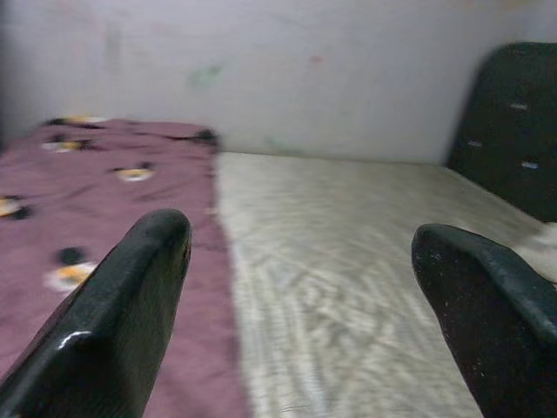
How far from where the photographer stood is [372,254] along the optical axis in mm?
882

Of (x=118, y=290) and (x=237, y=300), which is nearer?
(x=118, y=290)

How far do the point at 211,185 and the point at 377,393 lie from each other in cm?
71.9

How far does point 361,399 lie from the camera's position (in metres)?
0.519

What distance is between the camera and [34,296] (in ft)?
1.907

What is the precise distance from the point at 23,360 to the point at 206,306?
0.586 meters

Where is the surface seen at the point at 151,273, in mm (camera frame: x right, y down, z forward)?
(-26, 13, 71)

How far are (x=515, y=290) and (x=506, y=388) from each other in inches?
0.72

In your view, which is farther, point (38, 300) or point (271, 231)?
point (271, 231)

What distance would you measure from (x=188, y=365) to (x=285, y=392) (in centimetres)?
14.6

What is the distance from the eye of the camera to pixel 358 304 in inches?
27.87

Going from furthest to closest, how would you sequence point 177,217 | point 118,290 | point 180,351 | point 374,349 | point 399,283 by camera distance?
point 399,283, point 374,349, point 180,351, point 177,217, point 118,290

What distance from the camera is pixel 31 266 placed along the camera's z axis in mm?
644

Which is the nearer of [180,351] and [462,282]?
[462,282]

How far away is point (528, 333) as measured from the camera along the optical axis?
0.060 metres

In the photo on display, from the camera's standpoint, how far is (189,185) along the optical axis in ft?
3.335

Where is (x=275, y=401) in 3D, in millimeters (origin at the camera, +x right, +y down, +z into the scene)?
(-8, 273, 500)

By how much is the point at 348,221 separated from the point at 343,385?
0.551 metres

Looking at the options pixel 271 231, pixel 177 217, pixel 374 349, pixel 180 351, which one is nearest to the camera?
pixel 177 217

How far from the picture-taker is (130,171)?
3.430ft

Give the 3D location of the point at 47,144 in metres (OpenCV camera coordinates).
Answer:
(-0.738, -0.201, 1.119)

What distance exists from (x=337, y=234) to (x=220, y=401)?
1.874 ft

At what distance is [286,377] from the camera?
1.756 ft
